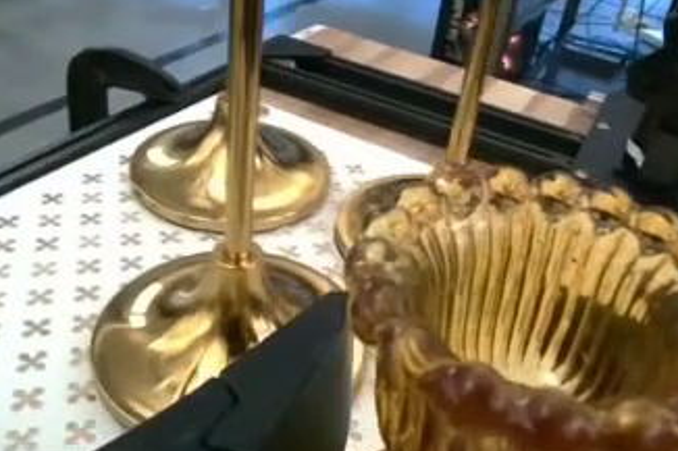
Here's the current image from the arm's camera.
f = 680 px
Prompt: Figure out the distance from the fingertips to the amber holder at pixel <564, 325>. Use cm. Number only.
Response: 2.3

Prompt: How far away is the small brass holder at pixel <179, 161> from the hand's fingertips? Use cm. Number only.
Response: 15.8

